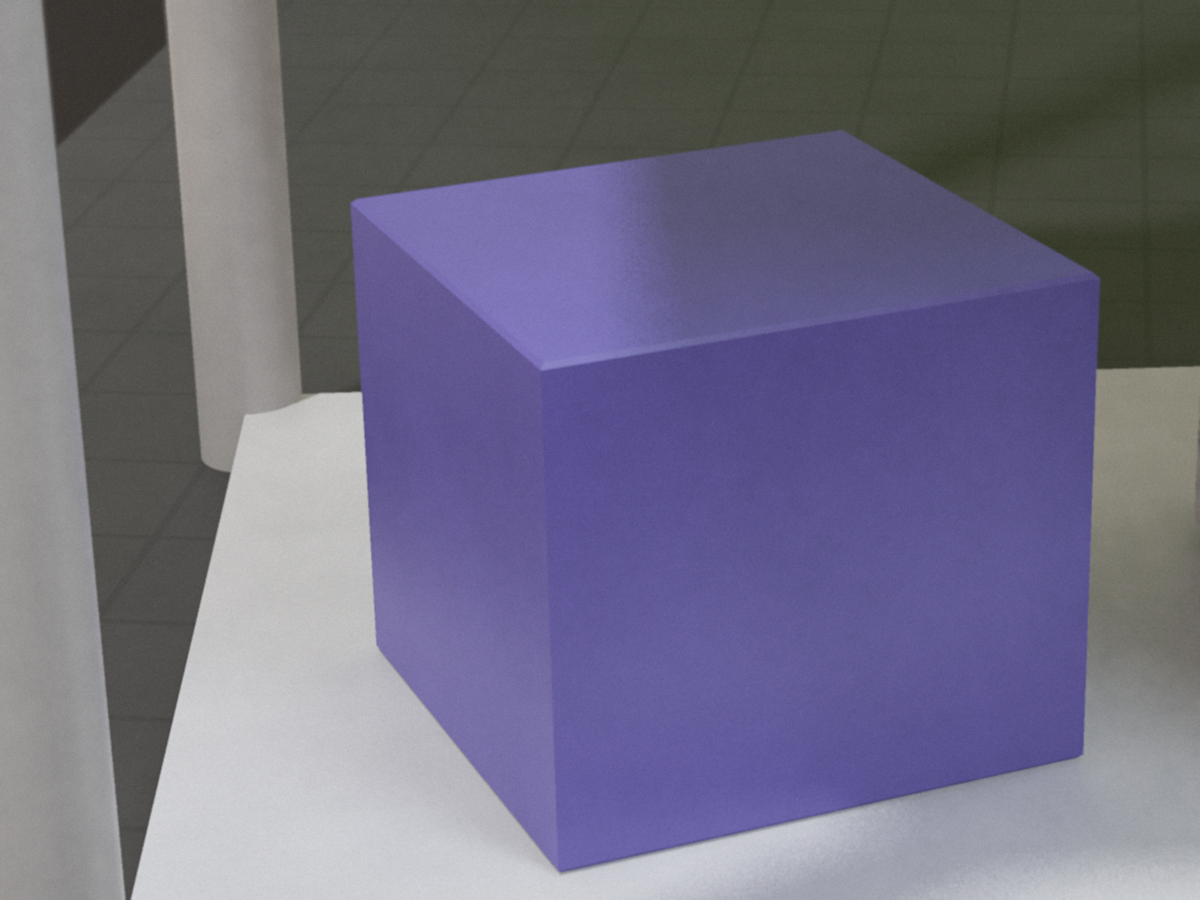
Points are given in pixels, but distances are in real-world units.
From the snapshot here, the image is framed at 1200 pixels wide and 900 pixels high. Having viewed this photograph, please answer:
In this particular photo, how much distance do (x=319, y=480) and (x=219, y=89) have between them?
8.0 centimetres

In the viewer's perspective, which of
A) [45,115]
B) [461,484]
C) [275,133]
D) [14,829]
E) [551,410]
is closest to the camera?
[45,115]

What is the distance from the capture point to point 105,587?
1.987 ft

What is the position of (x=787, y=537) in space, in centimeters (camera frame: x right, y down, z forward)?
(2.7, 1.3, 46.8)

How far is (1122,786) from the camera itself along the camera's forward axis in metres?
0.494

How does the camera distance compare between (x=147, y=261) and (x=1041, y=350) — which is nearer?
(x=1041, y=350)

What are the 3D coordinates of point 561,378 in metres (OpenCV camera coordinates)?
(-0.005, -0.010, 0.444)

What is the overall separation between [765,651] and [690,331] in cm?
5.2

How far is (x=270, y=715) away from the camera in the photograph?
525 millimetres

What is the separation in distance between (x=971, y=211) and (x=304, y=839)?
143 millimetres

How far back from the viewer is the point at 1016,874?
1.541ft

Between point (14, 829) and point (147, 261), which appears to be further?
point (147, 261)

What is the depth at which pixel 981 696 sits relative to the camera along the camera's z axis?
0.491 m

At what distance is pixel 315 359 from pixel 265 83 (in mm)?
103

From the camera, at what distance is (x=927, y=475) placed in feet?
1.553

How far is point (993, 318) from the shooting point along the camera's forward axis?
0.468m

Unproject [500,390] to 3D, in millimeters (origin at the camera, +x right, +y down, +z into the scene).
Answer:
(-14, -9, 461)

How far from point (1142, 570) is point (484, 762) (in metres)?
0.138

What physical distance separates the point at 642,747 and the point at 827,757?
31 millimetres

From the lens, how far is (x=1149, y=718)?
515 millimetres

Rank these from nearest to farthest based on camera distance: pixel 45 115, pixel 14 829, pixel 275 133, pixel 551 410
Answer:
pixel 45 115 < pixel 14 829 < pixel 551 410 < pixel 275 133

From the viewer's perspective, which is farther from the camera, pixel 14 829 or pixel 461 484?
pixel 461 484

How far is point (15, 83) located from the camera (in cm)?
34.3
